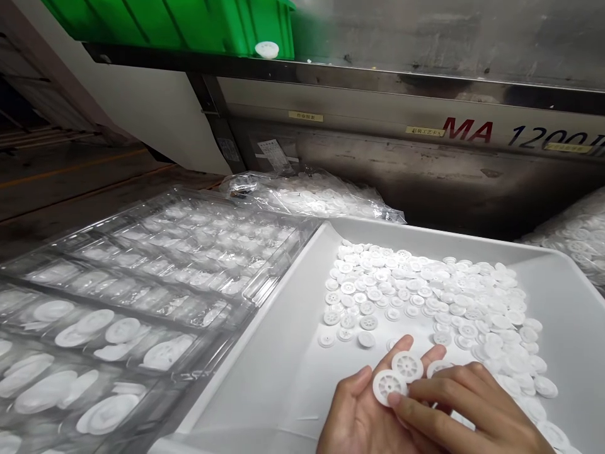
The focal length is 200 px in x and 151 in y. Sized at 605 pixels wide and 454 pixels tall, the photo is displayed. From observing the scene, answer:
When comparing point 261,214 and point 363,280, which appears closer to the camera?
point 363,280

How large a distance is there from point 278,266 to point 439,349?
24.8 cm

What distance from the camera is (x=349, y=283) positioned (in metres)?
0.367

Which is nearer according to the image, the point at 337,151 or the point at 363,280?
the point at 363,280

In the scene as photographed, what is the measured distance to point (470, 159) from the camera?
1.151 feet

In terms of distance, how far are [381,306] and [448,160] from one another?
41.9cm

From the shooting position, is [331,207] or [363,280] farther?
[331,207]

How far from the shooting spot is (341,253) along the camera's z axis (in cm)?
42.3

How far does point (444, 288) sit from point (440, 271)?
0.048 m

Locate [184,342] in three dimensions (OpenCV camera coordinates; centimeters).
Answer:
(-11.7, 16.0, 25.2)

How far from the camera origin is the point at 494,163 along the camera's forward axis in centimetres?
33.9

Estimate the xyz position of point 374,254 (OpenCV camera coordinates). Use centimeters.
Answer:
(15.1, 7.9, 40.8)

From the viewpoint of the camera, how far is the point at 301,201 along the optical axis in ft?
1.389

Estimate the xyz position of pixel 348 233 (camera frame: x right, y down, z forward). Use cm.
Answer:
(10.2, 2.0, 44.2)

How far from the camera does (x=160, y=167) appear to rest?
2.471m

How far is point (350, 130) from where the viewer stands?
413 mm

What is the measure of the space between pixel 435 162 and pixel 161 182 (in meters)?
2.562

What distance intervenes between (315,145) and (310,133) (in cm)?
3.3

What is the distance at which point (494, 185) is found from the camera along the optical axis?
365 millimetres

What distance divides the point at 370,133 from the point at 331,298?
437 millimetres

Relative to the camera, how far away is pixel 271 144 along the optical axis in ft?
1.695
